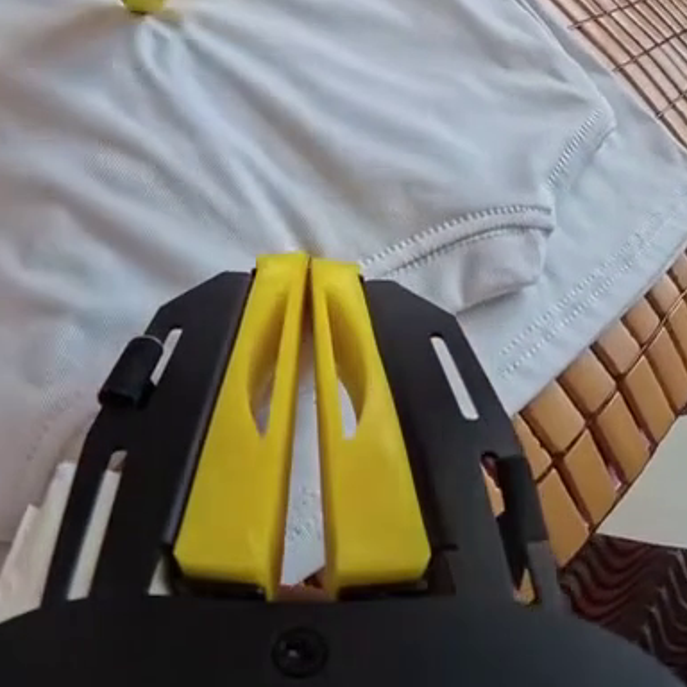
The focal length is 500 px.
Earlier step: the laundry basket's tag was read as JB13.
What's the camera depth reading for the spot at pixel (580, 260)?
approximately 26.2 cm

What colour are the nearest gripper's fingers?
Yellow

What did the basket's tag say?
The laundry basket's tag said JB13.

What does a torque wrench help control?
How tightly a bolt is turned

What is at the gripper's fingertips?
Pale fabric

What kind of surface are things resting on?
A brown mat of small tiles

